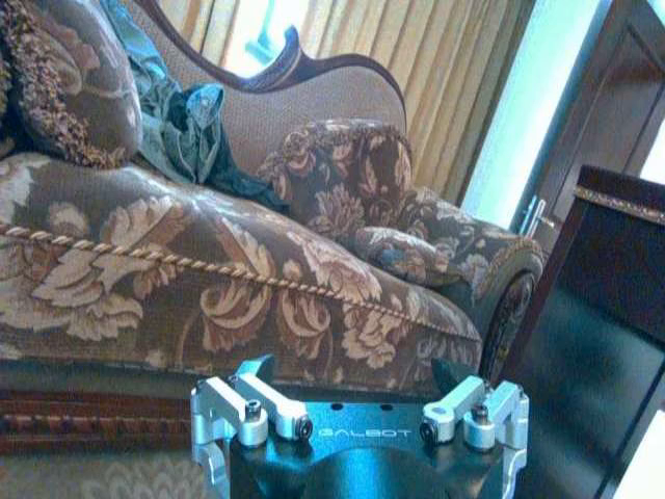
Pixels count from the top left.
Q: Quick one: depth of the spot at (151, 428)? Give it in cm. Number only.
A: 70.0
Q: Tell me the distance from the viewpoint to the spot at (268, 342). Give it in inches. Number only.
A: 27.3
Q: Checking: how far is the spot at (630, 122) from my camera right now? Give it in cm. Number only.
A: 239.6
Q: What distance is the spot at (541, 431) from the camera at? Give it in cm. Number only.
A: 60.9
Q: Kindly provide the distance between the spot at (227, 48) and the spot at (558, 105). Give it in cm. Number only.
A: 213.5
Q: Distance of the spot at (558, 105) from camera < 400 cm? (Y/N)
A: Y
